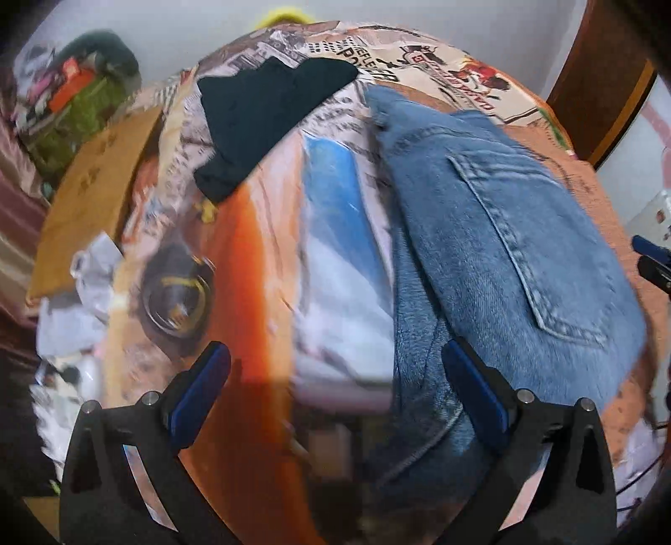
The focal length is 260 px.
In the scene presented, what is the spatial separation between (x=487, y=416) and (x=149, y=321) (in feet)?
0.956

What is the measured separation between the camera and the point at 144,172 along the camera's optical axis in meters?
0.394

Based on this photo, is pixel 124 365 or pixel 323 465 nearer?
pixel 323 465

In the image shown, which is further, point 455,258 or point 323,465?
point 455,258

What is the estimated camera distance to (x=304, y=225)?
165 millimetres

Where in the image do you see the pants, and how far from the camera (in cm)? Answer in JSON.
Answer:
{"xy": [503, 234], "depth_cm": 11.0}

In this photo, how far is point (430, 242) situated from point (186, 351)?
22.6 cm

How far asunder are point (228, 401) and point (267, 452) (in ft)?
0.119

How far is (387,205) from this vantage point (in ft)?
0.568

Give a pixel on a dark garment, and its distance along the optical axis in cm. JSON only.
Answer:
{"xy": [261, 121], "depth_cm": 29.9}

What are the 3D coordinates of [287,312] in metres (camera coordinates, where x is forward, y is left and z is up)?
(0.133, 0.026, -0.022)

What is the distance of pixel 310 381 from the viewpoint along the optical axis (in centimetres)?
10.7

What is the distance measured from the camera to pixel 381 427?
94 millimetres

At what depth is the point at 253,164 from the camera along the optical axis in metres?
0.269

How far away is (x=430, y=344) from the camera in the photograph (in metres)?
0.109

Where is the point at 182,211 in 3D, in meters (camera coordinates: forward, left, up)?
(0.283, 0.198, 0.076)

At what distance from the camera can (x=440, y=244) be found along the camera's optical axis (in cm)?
12.3

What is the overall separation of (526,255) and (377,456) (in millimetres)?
118

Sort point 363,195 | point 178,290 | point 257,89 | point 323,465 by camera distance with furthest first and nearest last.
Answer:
1. point 257,89
2. point 178,290
3. point 363,195
4. point 323,465
